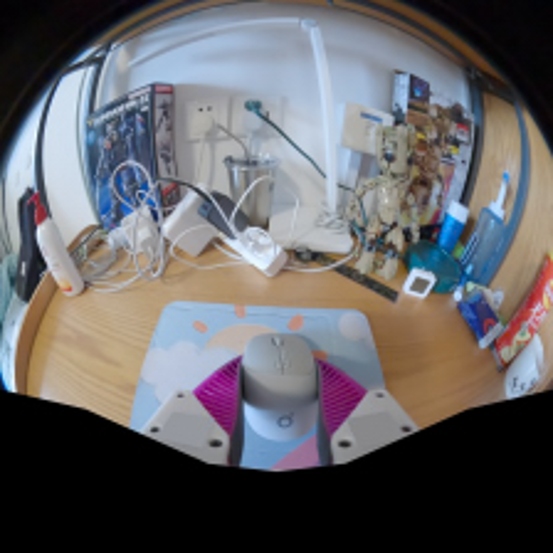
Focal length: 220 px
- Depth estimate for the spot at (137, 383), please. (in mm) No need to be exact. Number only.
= 172
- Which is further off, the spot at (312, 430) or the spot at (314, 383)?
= spot at (312, 430)
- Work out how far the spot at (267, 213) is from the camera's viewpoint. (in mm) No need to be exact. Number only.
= 370
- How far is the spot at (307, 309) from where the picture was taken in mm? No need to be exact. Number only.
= 261
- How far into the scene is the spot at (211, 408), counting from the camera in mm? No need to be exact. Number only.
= 85
